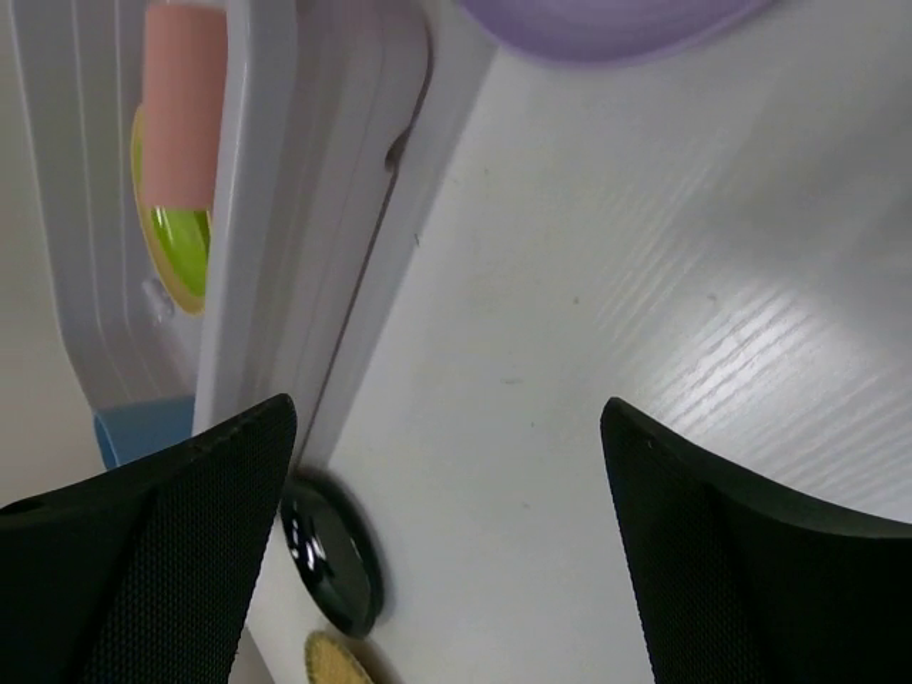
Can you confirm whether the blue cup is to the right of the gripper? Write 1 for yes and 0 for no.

0

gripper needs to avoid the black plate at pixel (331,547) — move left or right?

Right

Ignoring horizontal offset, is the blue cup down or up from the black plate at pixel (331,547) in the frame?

Up

